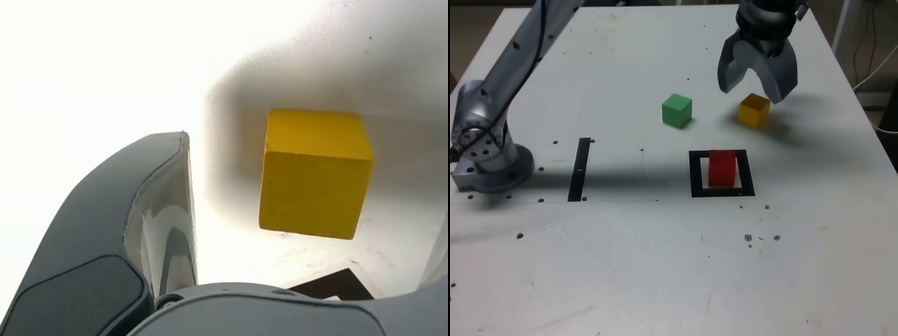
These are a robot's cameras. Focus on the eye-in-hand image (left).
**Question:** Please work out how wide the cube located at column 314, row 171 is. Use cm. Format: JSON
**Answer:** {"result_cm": 4.1}

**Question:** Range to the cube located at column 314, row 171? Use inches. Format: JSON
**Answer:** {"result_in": 5.7}

